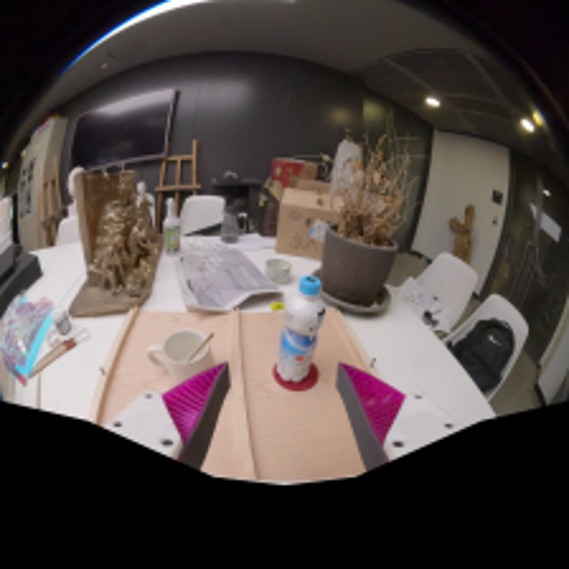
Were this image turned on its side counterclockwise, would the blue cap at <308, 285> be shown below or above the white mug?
Above
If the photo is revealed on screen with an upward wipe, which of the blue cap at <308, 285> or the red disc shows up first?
The red disc
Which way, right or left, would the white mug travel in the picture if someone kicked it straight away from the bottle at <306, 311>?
Left
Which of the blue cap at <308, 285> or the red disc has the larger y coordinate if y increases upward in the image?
The blue cap
